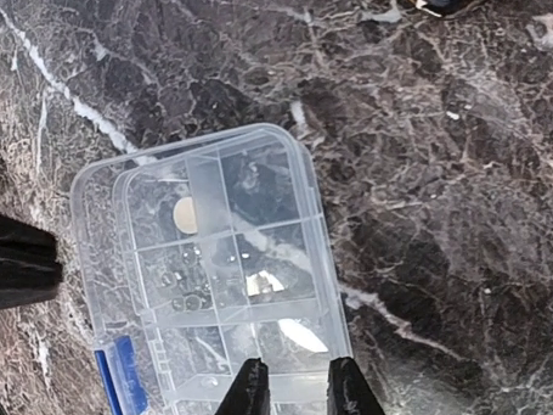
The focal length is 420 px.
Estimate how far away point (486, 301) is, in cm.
10.5
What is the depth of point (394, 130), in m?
0.116
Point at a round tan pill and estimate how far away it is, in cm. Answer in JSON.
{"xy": [185, 220], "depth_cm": 13.5}
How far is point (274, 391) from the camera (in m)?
0.124
